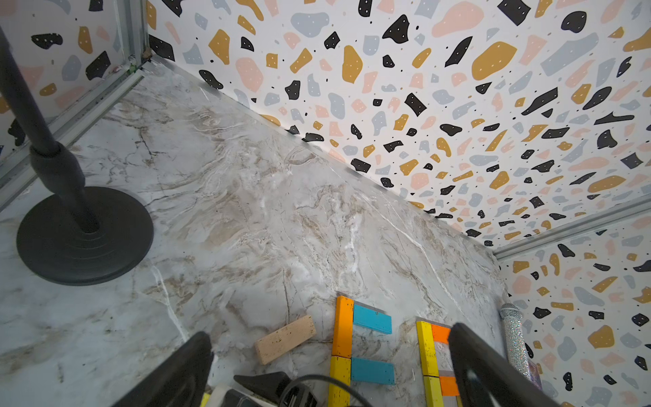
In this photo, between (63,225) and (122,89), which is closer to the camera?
(63,225)

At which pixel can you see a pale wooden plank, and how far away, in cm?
(285, 337), 32.7 cm

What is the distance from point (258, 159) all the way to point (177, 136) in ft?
0.46

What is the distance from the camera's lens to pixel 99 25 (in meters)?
0.36

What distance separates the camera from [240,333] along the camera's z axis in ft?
1.03

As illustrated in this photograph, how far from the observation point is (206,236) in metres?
0.34

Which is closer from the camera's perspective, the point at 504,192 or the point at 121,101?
the point at 121,101

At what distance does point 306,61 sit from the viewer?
446 mm

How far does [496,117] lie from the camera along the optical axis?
0.49 m

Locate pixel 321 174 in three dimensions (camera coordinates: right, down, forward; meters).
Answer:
(-0.001, -0.080, 0.535)

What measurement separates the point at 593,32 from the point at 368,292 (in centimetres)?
55.5

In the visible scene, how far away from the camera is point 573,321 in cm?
65.6

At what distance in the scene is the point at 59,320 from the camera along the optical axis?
23.5 centimetres

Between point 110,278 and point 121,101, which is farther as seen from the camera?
point 121,101

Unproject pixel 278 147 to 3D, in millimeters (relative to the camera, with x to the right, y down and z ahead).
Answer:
(-96, -132, 503)

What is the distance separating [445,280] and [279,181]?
48.9cm

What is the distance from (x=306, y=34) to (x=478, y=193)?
0.60 metres

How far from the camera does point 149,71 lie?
0.42 meters
